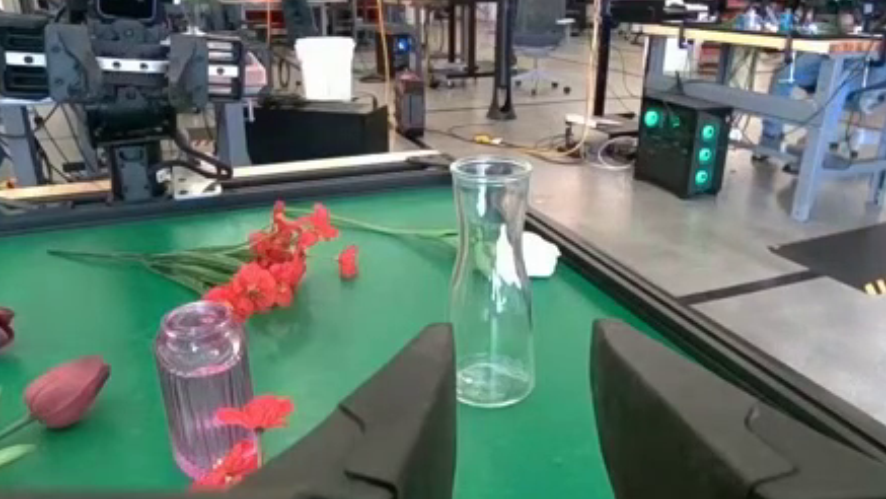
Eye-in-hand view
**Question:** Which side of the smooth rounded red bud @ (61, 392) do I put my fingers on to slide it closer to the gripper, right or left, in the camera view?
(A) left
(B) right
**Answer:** (A)

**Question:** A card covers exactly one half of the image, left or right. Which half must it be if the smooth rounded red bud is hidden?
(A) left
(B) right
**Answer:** (A)

